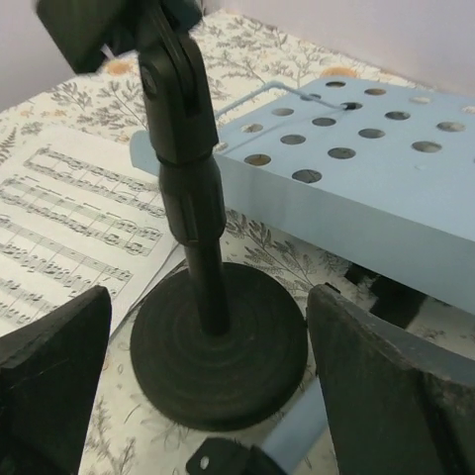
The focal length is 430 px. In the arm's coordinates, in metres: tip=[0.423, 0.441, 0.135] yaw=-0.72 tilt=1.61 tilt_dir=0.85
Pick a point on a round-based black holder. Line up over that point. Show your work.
Round-based black holder: at (219, 381)
Spot straight below the gripper: (230, 408)
Offset right in the image ≈ -0.005 m
Offset up in the image ≈ 0.014 m
Image right, in the arm's axes = (cos(yaw), sin(yaw)) = (cos(-0.72), sin(-0.72)) = (0.752, -0.659)
Image up, in the arm's axes = (-sin(yaw), cos(yaw)) = (0.659, 0.752)
Move = offset right × image right + offset up × image up = -0.005 × (0.752, -0.659) + 0.014 × (0.659, 0.752) = (0.005, 0.014) m
Goal = tip + move = (0.423, 0.441) + (0.005, 0.014) = (0.428, 0.455) m
Distance to move = √(0.005² + 0.014²) = 0.015 m
Lined up before the move (within 0.02 m)? 0.015 < 0.02, so yes
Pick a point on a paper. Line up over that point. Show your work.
Paper: at (55, 232)
Spot straight below the gripper: (230, 408)
Offset right in the image ≈ -0.138 m
Offset up in the image ≈ 0.151 m
Image right, in the arm's axes = (cos(yaw), sin(yaw)) = (cos(-0.72), sin(-0.72)) = (0.752, -0.659)
Image up, in the arm's axes = (-sin(yaw), cos(yaw)) = (0.659, 0.752)
Move = offset right × image right + offset up × image up = -0.138 × (0.752, -0.659) + 0.151 × (0.659, 0.752) = (-0.004, 0.204) m
Goal = tip + move = (0.423, 0.441) + (-0.004, 0.204) = (0.419, 0.645) m
Distance to move = √((-0.004)² + 0.204²) = 0.204 m
Lined up before the move (within 0.02 m)? 0.204 ≥ 0.02, so no
